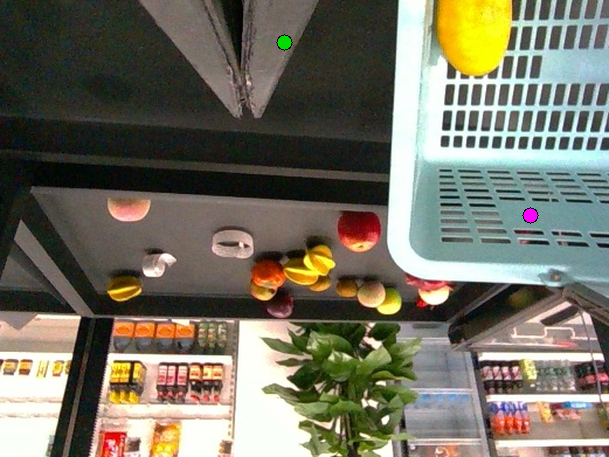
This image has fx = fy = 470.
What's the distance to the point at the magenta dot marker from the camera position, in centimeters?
41.3 centimeters
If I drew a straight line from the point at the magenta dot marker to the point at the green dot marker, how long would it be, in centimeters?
39.6 centimeters
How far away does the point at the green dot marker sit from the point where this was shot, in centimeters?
7.3 centimeters
